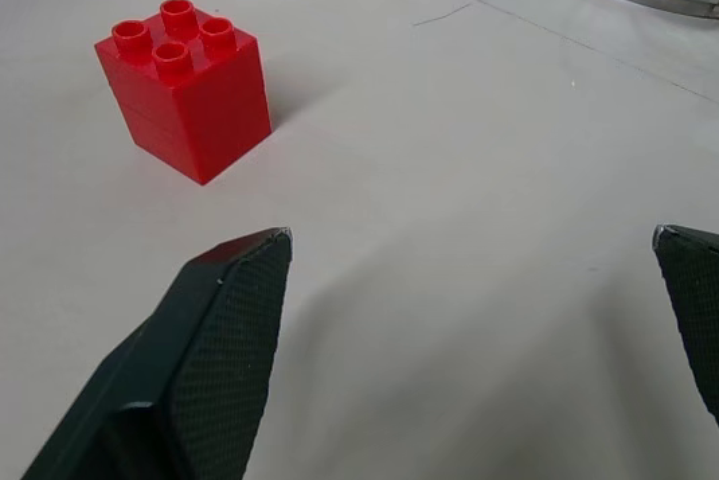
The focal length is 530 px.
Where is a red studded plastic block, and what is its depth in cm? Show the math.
Location: (183, 71)
Edge pixels: (160, 8), (226, 165)
Span in the image = √((226 - 160)² + (165 - 8)²) = 170 px
Physical span ≈ 4.8 cm
Depth = focal length · physical span / span in the image = 530 · 4.8 / 170 = 15.0 cm
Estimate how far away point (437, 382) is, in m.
0.122
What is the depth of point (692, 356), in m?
0.089
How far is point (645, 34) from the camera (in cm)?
25.4
